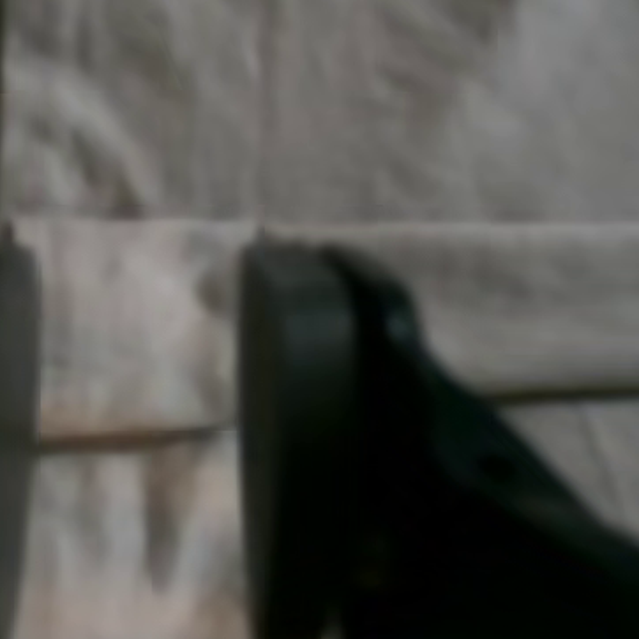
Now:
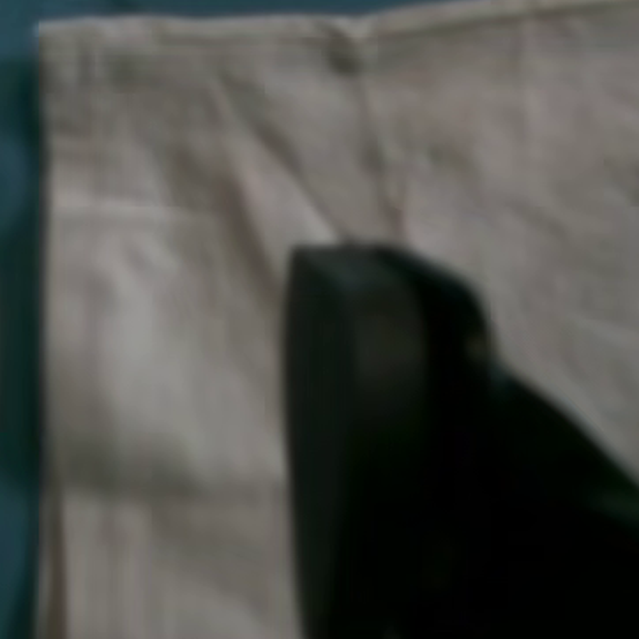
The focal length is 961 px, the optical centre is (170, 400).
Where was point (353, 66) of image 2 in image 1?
out of view
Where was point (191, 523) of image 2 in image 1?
out of view
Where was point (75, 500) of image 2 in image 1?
out of view
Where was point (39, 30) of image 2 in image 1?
out of view
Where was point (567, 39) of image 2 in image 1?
out of view
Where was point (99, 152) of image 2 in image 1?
out of view
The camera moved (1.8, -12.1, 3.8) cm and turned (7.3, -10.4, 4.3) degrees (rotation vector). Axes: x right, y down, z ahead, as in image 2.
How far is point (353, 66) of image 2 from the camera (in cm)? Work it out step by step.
Match in image 1: out of view, so can't triangulate
Depth ≈ 23.0 cm
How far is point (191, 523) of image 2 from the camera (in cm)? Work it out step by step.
Match in image 1: out of view, so can't triangulate
Depth ≈ 20.8 cm
